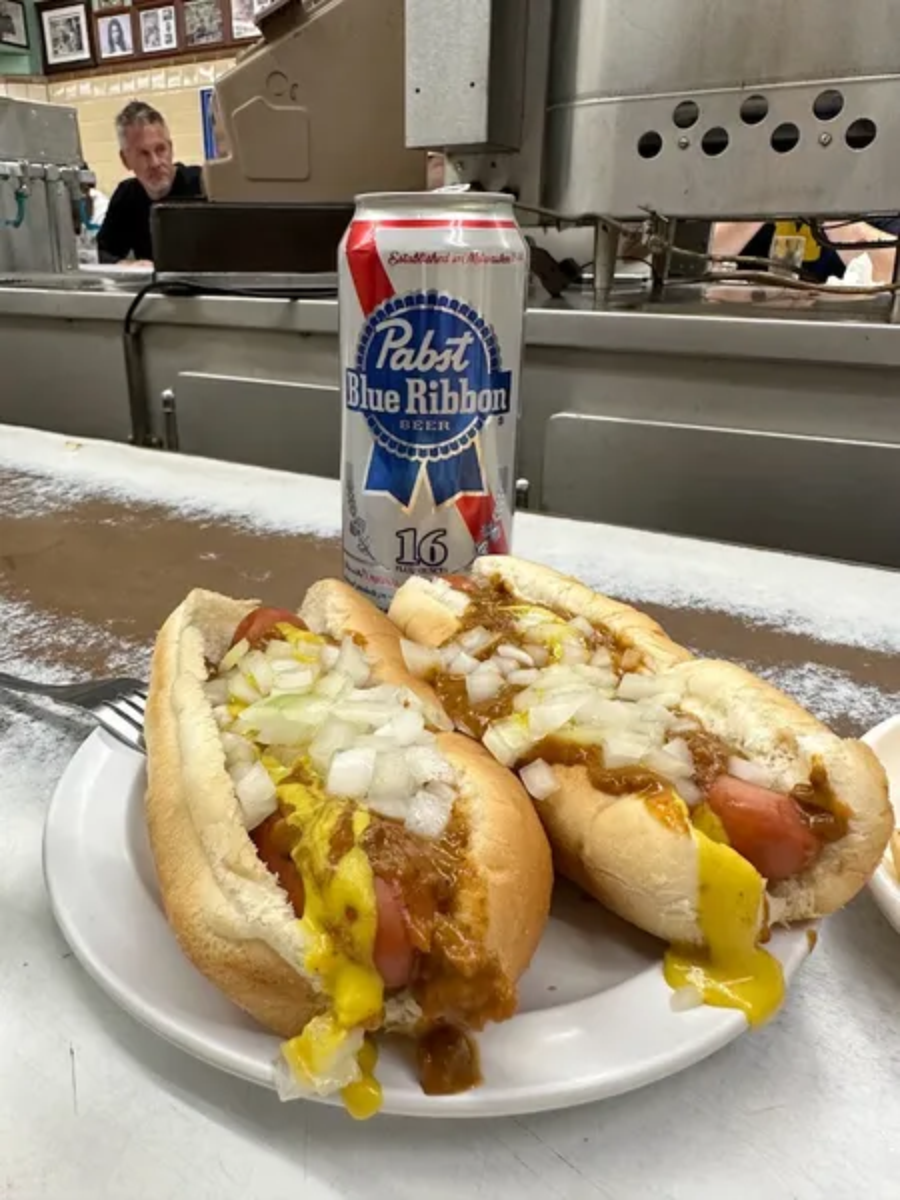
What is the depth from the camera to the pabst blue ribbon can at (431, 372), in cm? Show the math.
Opposite edges: (379, 194), (384, 607)
Real size across the view: about 15.5 cm
Apparent size = sqrt((384 - 379)^2 + (607 - 194)^2) = 413 px
Focal length: about 920 px
Depth = focal length * real size / apparent size = 920 * 15.5 / 413 = 34.5 cm
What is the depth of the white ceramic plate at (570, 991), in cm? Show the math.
Opposite edges: (42, 837), (749, 1030)
Real size across the view: about 14.8 cm
Apparent size = sqrt((749 - 42)^2 + (1030 - 837)^2) = 733 px
Depth = focal length * real size / apparent size = 920 * 14.8 / 733 = 18.6 cm
